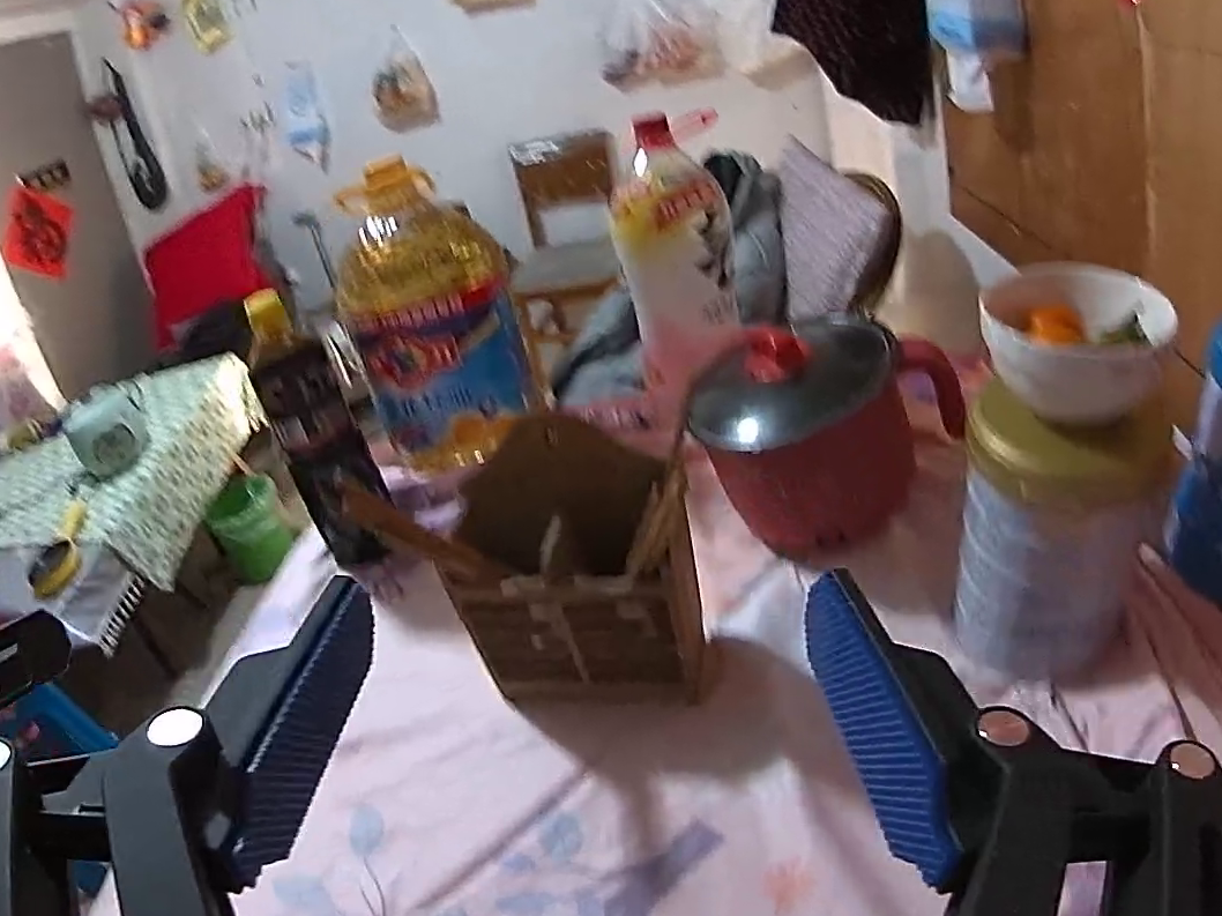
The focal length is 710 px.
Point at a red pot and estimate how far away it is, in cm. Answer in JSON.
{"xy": [797, 417], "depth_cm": 46.3}
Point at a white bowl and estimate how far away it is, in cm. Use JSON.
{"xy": [1066, 386], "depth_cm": 29.4}
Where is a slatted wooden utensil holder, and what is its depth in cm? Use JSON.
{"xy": [566, 506], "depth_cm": 44.2}
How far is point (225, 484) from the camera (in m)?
1.950
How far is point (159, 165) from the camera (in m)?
2.636
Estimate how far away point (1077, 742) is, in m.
0.316
